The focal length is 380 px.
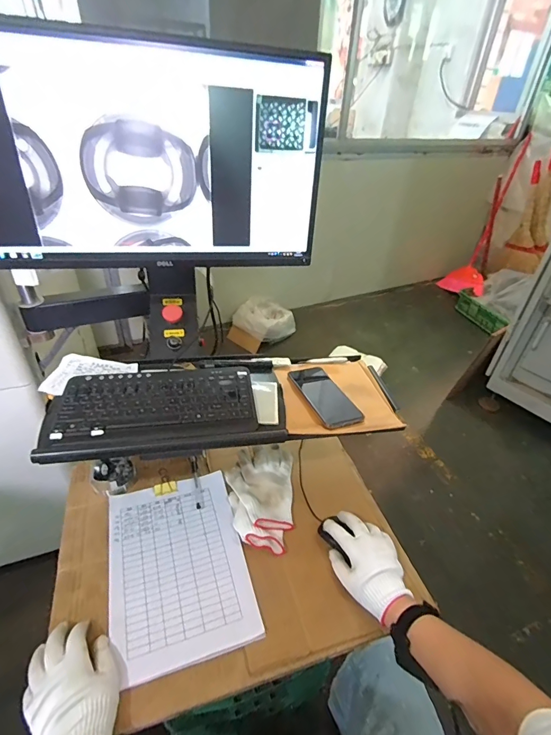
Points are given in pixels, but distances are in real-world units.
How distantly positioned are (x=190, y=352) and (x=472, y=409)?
1.524 m

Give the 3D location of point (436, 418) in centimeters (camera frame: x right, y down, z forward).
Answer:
(77.7, 24.6, 181.2)

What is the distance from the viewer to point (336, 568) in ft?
1.992

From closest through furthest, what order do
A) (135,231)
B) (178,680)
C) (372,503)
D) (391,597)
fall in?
(178,680), (391,597), (135,231), (372,503)

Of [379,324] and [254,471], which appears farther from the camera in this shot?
[379,324]

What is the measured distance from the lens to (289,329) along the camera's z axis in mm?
2281

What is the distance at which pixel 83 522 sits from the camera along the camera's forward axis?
676 mm

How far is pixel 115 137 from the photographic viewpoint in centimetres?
56.8

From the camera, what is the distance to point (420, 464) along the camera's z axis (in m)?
1.579

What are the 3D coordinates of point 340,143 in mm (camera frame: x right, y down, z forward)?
(361, -1233, 2077)

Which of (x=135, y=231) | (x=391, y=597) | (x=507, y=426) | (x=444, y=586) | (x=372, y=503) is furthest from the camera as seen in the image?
(x=507, y=426)

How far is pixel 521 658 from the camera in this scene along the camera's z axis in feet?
3.628

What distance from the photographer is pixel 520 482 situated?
1479 mm

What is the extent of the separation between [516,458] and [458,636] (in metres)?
1.474

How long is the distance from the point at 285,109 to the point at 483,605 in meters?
1.468

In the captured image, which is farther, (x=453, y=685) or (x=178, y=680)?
(x=178, y=680)

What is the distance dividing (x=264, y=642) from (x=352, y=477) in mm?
342

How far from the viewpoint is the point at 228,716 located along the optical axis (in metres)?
0.630

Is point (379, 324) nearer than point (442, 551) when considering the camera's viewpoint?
No

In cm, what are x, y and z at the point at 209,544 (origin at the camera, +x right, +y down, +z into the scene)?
(-11.4, 30.4, 64.5)

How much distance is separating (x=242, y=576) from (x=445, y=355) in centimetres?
205.0

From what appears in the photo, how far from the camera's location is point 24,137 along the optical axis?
543mm

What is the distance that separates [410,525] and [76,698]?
3.951 feet
